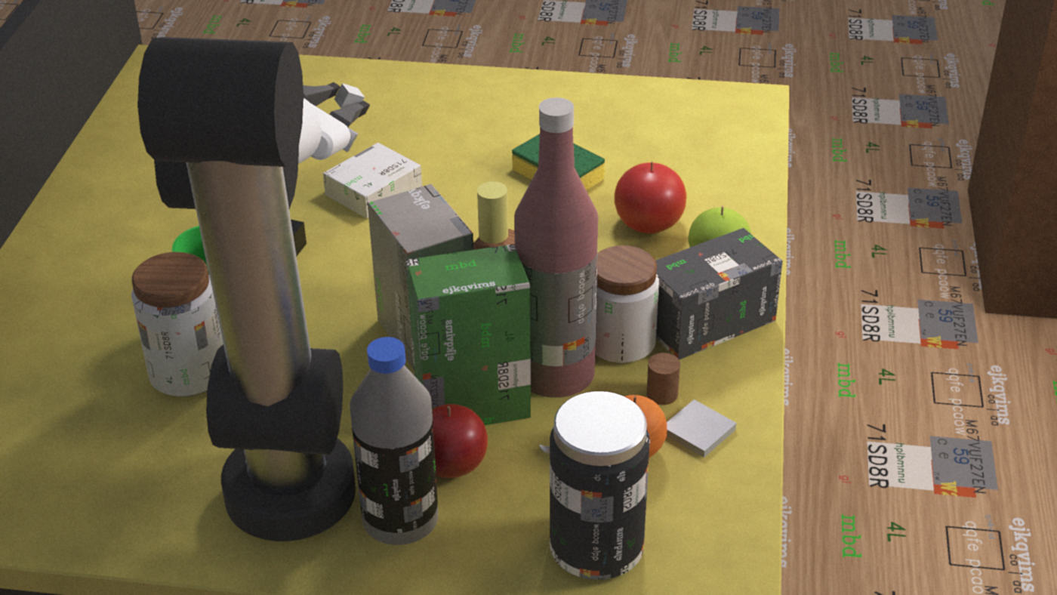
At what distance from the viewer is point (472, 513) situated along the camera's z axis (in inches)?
54.08

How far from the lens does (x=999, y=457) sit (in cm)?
228.8

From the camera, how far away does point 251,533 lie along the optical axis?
1348mm

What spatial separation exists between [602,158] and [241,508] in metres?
0.636

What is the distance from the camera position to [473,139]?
72.81 inches

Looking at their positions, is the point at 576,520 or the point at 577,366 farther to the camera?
the point at 577,366

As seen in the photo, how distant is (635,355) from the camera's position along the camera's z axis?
151.8cm

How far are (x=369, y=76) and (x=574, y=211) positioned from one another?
2.203 ft

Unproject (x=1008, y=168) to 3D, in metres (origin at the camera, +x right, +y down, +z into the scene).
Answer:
(0.752, -0.202, 2.442)

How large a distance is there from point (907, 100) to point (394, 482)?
204.3cm

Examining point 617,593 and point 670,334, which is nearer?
point 617,593

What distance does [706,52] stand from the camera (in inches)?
127.00

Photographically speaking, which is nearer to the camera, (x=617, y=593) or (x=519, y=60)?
(x=617, y=593)

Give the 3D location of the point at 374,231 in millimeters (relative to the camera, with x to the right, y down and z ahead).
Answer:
(-149, -64, 1502)

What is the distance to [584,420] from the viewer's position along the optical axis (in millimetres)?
1248

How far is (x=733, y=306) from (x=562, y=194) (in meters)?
0.258

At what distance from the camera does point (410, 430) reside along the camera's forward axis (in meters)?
1.267
